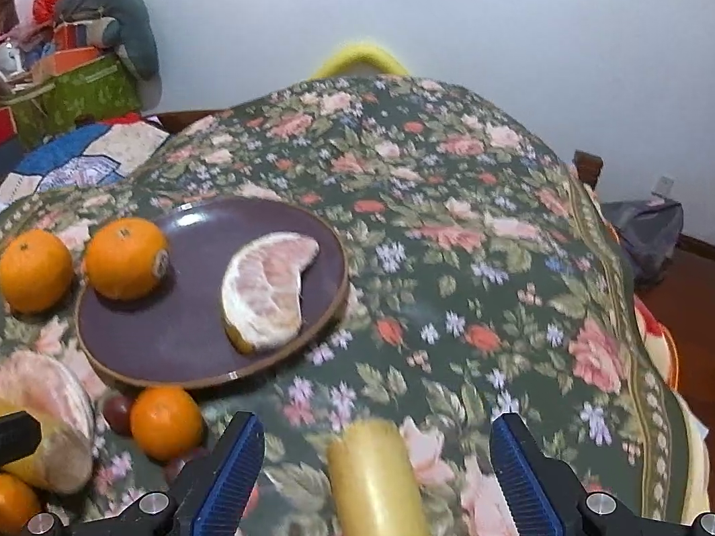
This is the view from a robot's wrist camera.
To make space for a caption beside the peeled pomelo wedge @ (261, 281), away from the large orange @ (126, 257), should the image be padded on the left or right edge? Right.
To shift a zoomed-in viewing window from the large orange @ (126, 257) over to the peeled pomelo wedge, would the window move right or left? Right.
